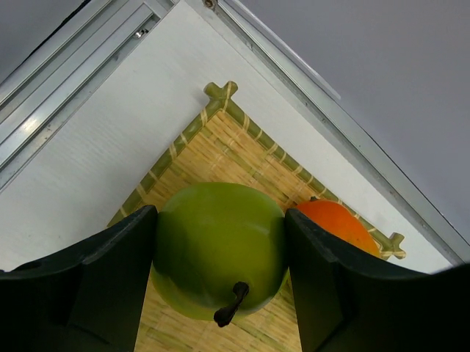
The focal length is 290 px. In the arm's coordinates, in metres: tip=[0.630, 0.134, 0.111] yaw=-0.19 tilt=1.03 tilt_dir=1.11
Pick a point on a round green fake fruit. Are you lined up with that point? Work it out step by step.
Round green fake fruit: pixel (220, 246)
Where the gripper would land if lowered straight down: (221, 213)
Error right in the image ~ -0.013 m
Error up in the image ~ -0.012 m
Image right, in the arm's axes = (cos(yaw), sin(yaw)) = (cos(-0.19), sin(-0.19)) = (0.982, -0.189)
Image up, in the arm's axes = (-sin(yaw), cos(yaw)) = (0.189, 0.982)
Move = error right * image right + error up * image up = -0.013 * (0.982, -0.189) + (-0.012) * (0.189, 0.982) = (-0.015, -0.009) m
New position = tip + move = (0.630, 0.134) + (-0.015, -0.009) = (0.615, 0.125) m
Length of the move = sqrt((-0.015)**2 + (-0.009)**2) = 0.017 m
Lined up (within 0.02 m)? 0.017 < 0.02, so yes
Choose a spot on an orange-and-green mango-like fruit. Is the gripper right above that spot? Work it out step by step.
Orange-and-green mango-like fruit: pixel (334, 224)
Where the gripper would land if lowered straight down: (221, 213)
Error right in the image ~ 0.086 m
Error up in the image ~ -0.008 m
Image right, in the arm's axes = (cos(yaw), sin(yaw)) = (cos(-0.19), sin(-0.19)) = (0.982, -0.189)
Image up, in the arm's axes = (-sin(yaw), cos(yaw)) = (0.189, 0.982)
Move = error right * image right + error up * image up = 0.086 * (0.982, -0.189) + (-0.008) * (0.189, 0.982) = (0.083, -0.024) m
New position = tip + move = (0.630, 0.134) + (0.083, -0.024) = (0.713, 0.110) m
Length of the move = sqrt(0.083**2 + (-0.024)**2) = 0.086 m
Lined up (within 0.02 m)? 0.086 >= 0.02, so no
